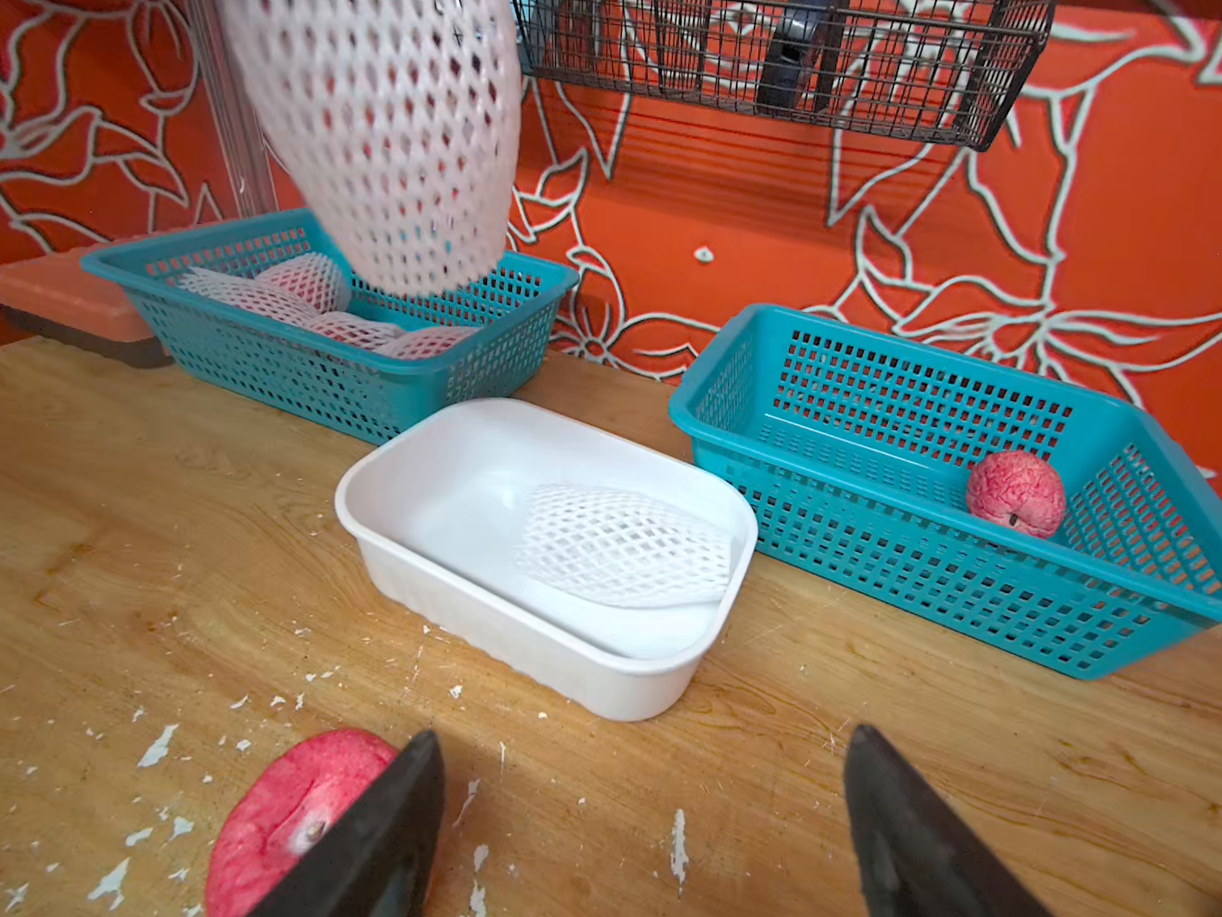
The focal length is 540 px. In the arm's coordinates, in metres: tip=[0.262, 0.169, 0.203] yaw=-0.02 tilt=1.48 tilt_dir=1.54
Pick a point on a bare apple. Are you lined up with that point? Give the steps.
Bare apple: pixel (283, 813)
Where the gripper would land if lowered vertically: below the image
Error right in the image ≈ -0.117 m
Error up in the image ≈ 0.045 m
Image right, in the arm's axes = (cos(yaw), sin(yaw)) = (cos(-0.02), sin(-0.02)) = (1.000, -0.020)
Image up, in the arm's axes = (-sin(yaw), cos(yaw)) = (0.020, 1.000)
Move = error right * image right + error up * image up = -0.117 * (1.000, -0.020) + 0.045 * (0.020, 1.000) = (-0.116, 0.047) m
New position = tip + move = (0.262, 0.169) + (-0.116, 0.047) = (0.146, 0.216) m
Distance to move = sqrt((-0.116)^2 + 0.047^2) = 0.125 m
Lined up (within 0.02 m)? 0.125 >= 0.02, so no
